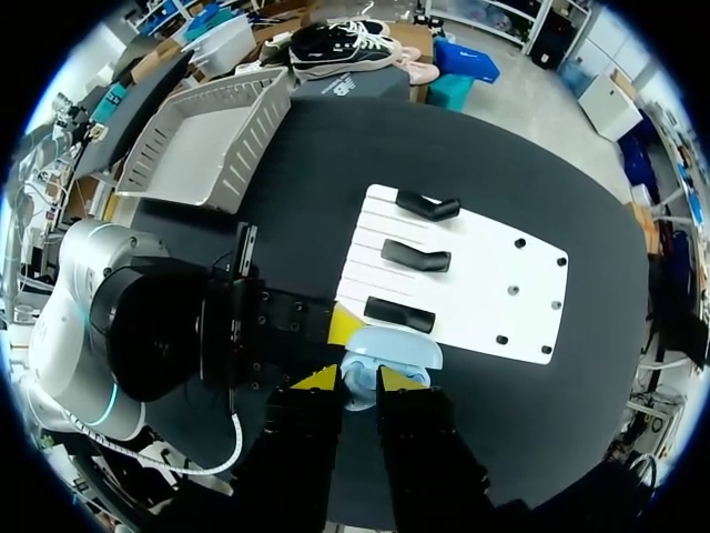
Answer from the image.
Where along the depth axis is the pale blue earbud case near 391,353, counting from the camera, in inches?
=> 4.2 in
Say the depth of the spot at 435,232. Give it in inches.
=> 10.0 in
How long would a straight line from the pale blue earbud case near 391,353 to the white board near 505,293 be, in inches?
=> 8.2 in
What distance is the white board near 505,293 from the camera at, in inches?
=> 9.4 in
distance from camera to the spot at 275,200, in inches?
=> 11.2 in
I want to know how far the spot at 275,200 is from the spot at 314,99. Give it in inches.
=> 7.9 in
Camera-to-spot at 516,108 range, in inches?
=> 41.6 in
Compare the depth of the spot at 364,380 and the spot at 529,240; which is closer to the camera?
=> the spot at 364,380
